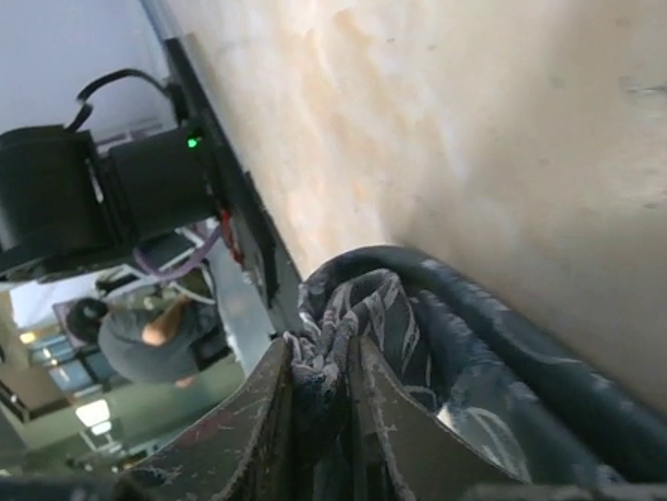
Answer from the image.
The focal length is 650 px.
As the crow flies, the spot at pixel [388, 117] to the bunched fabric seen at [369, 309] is 1.8 inches.
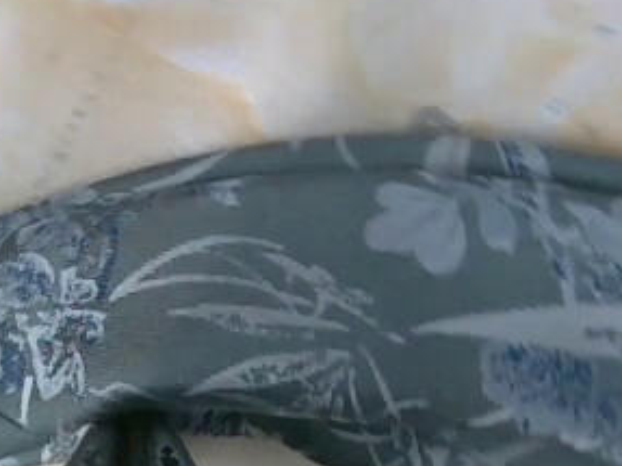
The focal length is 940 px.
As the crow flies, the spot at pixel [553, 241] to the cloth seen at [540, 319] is 0.4 inches.
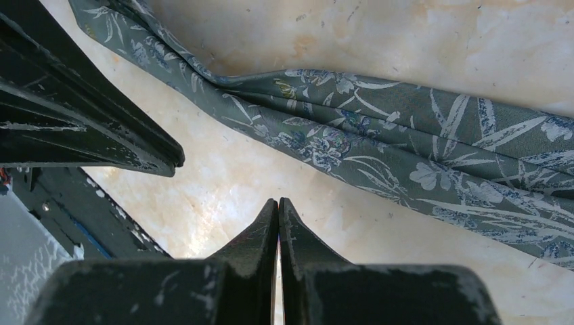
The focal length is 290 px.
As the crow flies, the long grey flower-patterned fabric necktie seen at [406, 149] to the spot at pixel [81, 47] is 10.9 inches.
